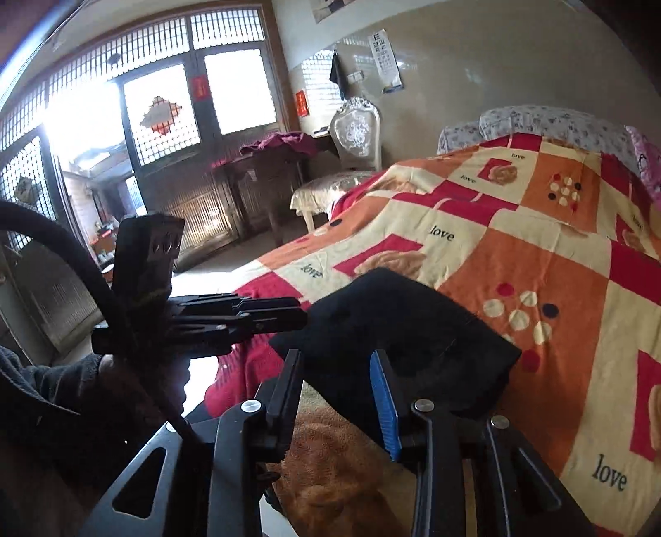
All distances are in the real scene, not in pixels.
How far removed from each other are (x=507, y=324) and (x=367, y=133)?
166.8 cm

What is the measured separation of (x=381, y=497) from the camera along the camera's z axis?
0.151 m

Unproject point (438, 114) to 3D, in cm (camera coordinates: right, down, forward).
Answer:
(66.1, -111.5, 120.4)

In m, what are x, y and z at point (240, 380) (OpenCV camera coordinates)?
(-0.115, 0.109, 0.288)

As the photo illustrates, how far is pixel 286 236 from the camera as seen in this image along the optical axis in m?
2.077

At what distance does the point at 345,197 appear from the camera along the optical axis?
87.5 cm

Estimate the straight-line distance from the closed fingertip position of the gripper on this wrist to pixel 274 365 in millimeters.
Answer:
181

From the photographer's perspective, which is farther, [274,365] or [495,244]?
[495,244]

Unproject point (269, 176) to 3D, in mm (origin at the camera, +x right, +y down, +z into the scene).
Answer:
(-453, -830, 1642)

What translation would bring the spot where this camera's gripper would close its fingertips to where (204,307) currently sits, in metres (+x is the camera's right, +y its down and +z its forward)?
(-0.085, -0.026, 0.022)

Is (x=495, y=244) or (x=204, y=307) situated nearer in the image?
(x=204, y=307)

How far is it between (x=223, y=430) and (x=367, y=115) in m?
1.840

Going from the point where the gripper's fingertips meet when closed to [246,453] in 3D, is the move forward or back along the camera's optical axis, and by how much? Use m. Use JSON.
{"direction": "back", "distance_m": 0.072}

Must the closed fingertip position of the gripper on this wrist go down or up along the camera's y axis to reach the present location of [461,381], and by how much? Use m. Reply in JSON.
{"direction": "down", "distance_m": 0.036}

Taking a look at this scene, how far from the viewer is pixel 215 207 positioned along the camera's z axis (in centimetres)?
219.6

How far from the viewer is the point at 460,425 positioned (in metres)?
0.068

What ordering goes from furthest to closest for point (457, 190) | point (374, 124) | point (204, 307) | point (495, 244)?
point (374, 124)
point (457, 190)
point (495, 244)
point (204, 307)

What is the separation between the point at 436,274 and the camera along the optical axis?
369mm

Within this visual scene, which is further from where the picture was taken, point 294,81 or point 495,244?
point 294,81

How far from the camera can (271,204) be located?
1.721 meters

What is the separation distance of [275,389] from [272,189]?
6.262 feet

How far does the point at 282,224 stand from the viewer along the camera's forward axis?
233.6cm

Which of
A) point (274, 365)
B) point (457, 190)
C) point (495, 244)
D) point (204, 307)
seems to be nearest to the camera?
point (204, 307)

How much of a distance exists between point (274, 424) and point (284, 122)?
111.63 inches

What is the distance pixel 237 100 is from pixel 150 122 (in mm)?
879

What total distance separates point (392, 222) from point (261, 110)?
95.41 inches

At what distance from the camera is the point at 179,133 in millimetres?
1645
